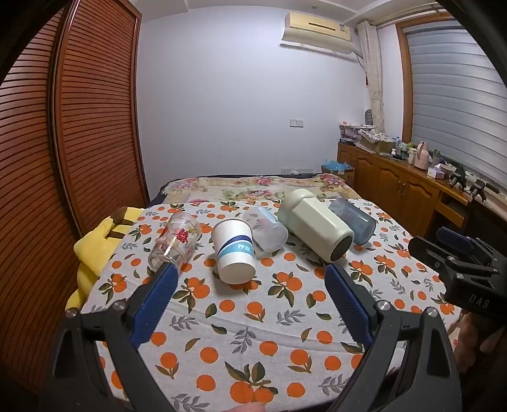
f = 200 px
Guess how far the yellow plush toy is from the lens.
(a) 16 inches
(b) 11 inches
a
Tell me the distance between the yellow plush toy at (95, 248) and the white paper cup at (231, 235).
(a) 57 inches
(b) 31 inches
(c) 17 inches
c
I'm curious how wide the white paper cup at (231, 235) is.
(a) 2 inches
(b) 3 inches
a
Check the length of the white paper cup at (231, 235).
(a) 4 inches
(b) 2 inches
a
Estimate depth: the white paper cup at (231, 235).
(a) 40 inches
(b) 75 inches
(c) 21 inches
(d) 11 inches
d
